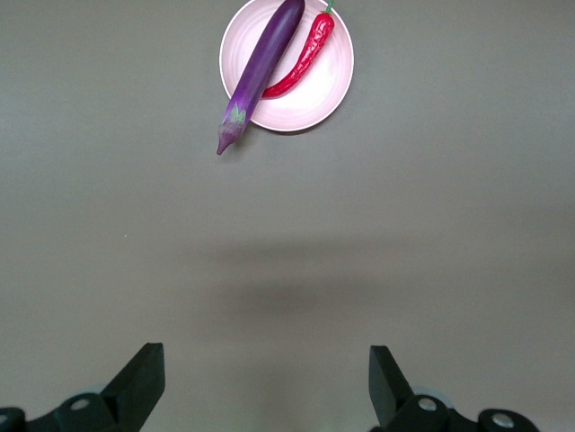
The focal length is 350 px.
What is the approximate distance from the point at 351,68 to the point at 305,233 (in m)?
0.26

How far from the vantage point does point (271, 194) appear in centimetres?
56.3

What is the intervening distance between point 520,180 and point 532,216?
0.06 meters

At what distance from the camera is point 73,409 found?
100mm

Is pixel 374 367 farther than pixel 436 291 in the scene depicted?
No

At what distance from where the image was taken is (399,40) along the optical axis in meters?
0.52

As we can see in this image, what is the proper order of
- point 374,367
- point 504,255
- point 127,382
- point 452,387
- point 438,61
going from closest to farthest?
1. point 127,382
2. point 374,367
3. point 438,61
4. point 504,255
5. point 452,387

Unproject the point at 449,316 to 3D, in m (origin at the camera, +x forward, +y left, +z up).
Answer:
(0.587, -0.270, -0.163)

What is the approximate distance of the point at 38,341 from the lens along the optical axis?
0.62 m

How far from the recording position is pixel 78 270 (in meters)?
0.59

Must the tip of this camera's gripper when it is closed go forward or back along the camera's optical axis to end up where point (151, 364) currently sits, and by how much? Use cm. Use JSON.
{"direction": "back", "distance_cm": 2.8}

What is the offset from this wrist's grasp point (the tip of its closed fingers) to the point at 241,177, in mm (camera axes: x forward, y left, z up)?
(396, 68, 130)

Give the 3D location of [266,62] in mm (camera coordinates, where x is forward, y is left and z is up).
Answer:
(484, 33, 219)

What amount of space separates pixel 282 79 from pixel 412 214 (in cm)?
29.3

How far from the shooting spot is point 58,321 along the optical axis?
2.002 feet

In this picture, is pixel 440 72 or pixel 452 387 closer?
pixel 440 72

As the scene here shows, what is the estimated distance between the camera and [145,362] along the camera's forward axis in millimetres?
130

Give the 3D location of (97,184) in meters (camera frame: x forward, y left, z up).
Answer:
(0.569, 0.317, 0.057)

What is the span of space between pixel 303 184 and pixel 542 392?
0.56 metres

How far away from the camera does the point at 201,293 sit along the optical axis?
23.37 inches

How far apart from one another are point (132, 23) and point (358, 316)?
0.59 meters

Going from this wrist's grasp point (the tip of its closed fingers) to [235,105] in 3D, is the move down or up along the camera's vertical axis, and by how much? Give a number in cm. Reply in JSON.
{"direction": "up", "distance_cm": 22.0}

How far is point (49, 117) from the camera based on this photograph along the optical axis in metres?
0.55

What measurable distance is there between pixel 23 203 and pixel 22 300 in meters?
0.17

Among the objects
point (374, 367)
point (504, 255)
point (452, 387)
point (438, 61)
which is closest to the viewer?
point (374, 367)

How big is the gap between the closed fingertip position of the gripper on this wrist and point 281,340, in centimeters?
46.3

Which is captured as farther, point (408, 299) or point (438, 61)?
point (408, 299)
